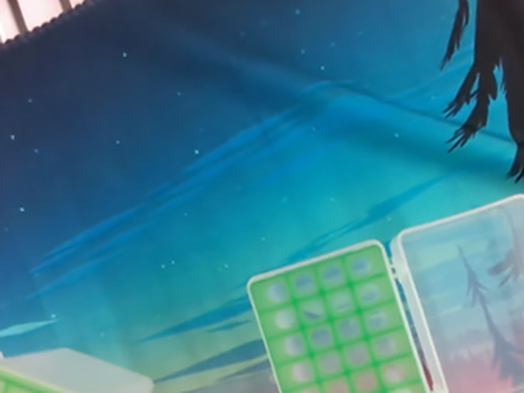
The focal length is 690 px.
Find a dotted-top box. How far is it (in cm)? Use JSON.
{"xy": [327, 301], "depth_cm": 41.8}
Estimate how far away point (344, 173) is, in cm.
55.1
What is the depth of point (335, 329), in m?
0.418
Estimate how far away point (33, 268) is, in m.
0.560
